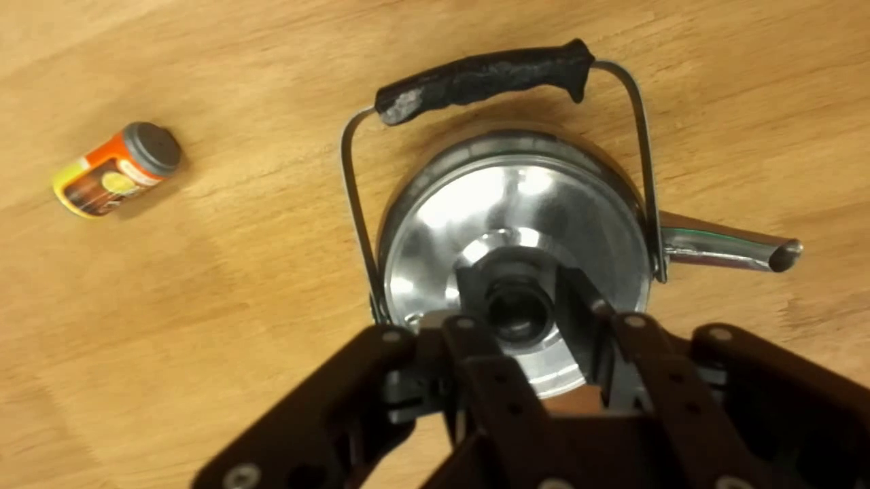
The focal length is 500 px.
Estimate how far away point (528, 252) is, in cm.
16.7
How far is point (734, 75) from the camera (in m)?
0.223
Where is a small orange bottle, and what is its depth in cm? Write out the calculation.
Pixel: (119, 170)
Edge pixels: (66, 206), (172, 134)
Span in pixels = √((172 - 66)² + (206 - 134)²) = 128 px
Physical span ≈ 5.9 cm
Depth = focal length · physical span / span in pixels = 500 · 5.9 / 128 = 23.0 cm
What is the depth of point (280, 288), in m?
0.275
